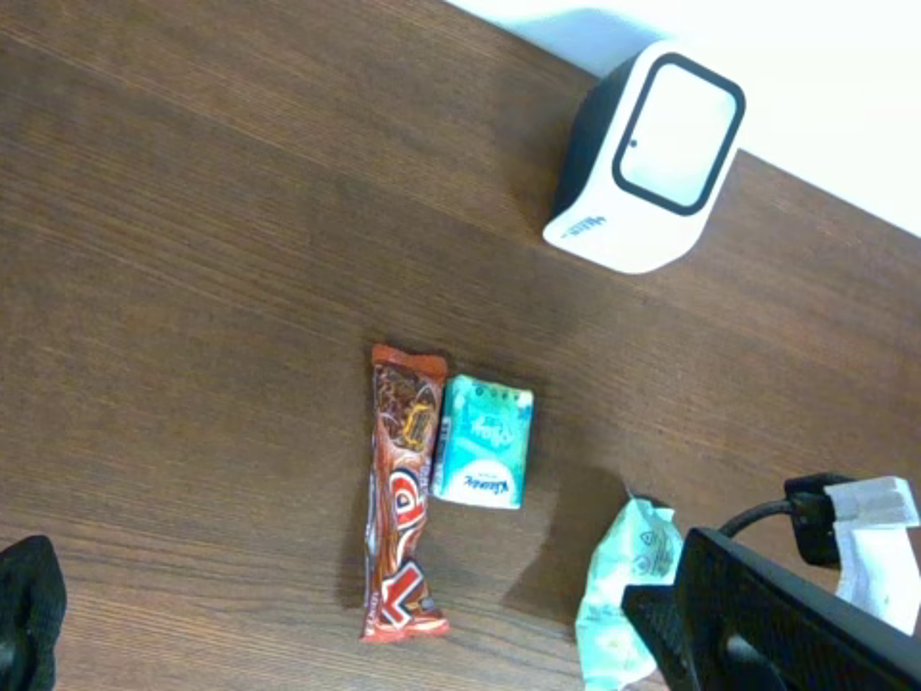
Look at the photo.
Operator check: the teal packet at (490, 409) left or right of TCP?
Right.
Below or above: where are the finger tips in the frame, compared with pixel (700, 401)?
Below.
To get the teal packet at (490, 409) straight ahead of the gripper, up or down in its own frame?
Down.
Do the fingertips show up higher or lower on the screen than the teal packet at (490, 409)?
Lower.
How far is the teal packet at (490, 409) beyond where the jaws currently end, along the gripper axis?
255 mm.
